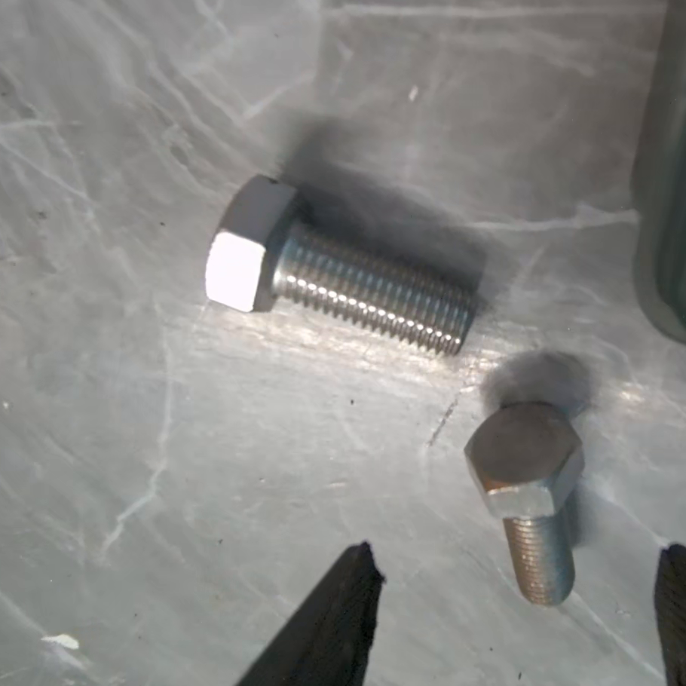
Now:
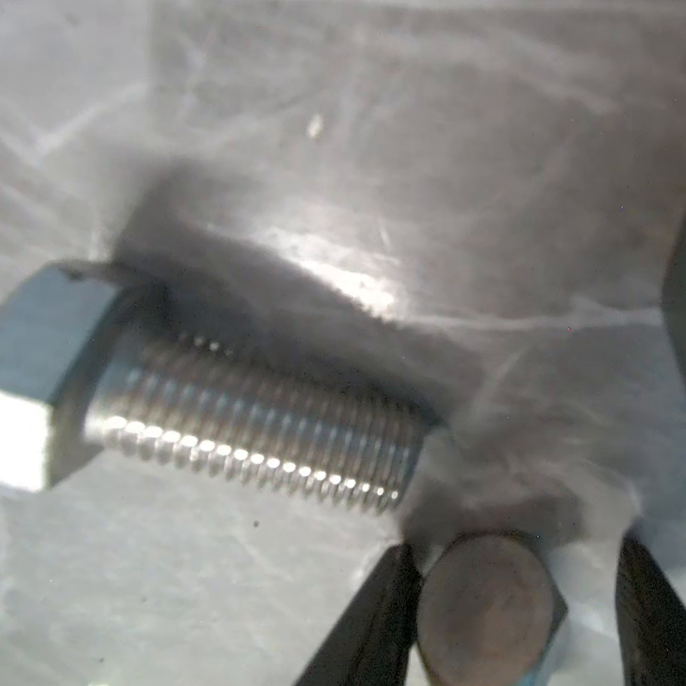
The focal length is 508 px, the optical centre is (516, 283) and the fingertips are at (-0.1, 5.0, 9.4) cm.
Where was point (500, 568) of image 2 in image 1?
[532, 420]
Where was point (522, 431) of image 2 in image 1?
[545, 313]
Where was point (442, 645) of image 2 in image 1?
[487, 457]
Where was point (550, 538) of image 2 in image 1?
[570, 409]
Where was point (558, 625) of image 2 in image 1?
[575, 451]
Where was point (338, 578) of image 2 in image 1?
[409, 453]
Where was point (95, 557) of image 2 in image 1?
[231, 437]
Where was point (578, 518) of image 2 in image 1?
[589, 390]
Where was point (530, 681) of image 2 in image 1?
[552, 481]
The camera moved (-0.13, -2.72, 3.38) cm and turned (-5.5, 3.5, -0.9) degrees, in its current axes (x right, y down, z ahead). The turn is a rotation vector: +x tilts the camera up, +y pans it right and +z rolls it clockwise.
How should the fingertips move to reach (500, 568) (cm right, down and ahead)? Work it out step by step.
In image 1: (532, 420)
Lens distortion: small
Without the rotation = (532, 420) rotated by (5.5, -3.5, 0.9) degrees = (499, 369)
Disparity in y = 369 - 568 = -199 px
Pixels from centre = 369 - 283 = 86 px
Depth = (focal length × move down - pixels from centre × move ahead) / disparity = (508 × (-2.72) - 86 × 3.38) / (-199) = (-1381.76 - 290.68) / (-199) = -1672.44 / (-199) = 8.4 cm
Right of the camera ≈ -0.3 cm
Down from the camera ≈ 4.4 cm
Offset = (right, down, depth) - fingertips = (-0.3, 4.4, 8.4) - (-0.1, 5.0, 9.4) = (-0.2, -0.6, -1.0) cm
Between the fingers? maybe
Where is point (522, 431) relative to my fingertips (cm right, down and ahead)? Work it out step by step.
In image 1: (545, 313)
Lens distortion: small
Without the rotation = (545, 313) rotated by (5.5, -3.5, 0.9) degrees = (514, 264)
Disparity in y = 264 - 431 = -167 px
Pixels from centre = 264 - 283 = -19 px
Depth = (focal length × move down - pixels from centre × move ahead) / disparity = (508 × (-2.72) - (-19) × 3.38) / (-167) = (-1381.76 - (-64.22)) / (-167) = -1317.54 / (-167) = 7.9 cm
Right of the camera = (x - centre x) × depth / focal length = (522 - 516) × 7.9 / 508 = 0.1 cm
Down from the camera = (y - centre y) × depth / focal length = (431 - 283) × 7.9 / 508 = 2.3 cm
Offset = (right, down, depth) - fingertips = (0.1, 2.3, 7.9) - (-0.1, 5.0, 9.4) = (0.2, -2.7, -1.5) cm
Between the fingers? no
